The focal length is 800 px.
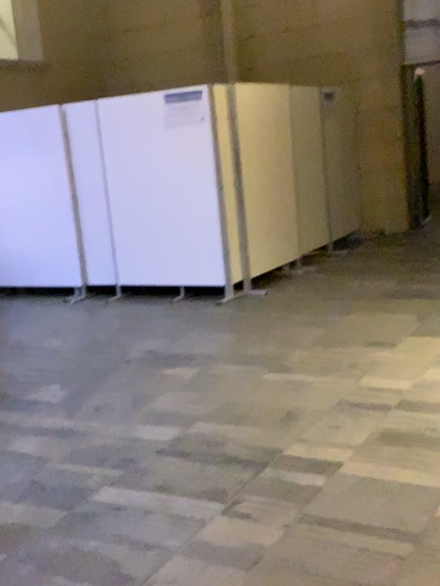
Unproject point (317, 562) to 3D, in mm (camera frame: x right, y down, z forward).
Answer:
(331, 921, 2741)

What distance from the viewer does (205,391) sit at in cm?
470

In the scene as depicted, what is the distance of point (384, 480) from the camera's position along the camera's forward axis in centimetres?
333

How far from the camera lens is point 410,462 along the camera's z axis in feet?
11.5

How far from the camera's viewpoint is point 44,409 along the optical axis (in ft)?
15.2

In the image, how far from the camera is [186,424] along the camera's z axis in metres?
4.19

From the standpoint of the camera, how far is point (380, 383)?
4544 mm

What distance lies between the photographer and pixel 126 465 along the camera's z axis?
12.2 ft

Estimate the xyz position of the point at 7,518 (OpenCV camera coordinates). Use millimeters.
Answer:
(-875, 927, 3262)

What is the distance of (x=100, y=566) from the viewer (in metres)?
2.81

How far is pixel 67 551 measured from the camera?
2936mm

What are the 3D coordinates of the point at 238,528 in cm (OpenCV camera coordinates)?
(7, 89, 302)
